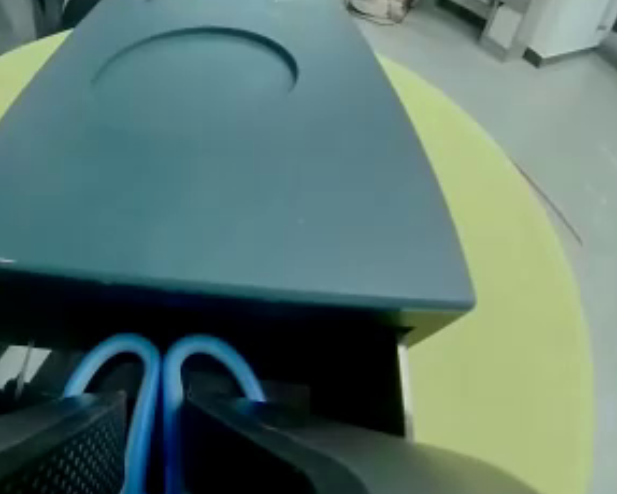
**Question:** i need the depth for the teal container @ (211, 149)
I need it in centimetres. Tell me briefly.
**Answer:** Along the camera's viewing axis, the teal container @ (211, 149) is 9.6 centimetres out.

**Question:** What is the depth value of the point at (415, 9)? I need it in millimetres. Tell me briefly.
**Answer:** The distance between the lens and the point at (415, 9) is 2184 millimetres.

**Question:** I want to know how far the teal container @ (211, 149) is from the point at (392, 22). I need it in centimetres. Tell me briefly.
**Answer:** Measured in 3D, the distance from the teal container @ (211, 149) to the point at (392, 22) is 240.7 centimetres.

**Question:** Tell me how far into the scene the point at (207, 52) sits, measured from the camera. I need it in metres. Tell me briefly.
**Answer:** Measured from the camera, the point at (207, 52) is 0.117 metres away.

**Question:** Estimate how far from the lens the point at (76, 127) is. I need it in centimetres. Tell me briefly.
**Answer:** Along the camera's viewing axis, the point at (76, 127) is 8.5 centimetres out.

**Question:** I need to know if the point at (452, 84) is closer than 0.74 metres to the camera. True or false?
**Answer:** false

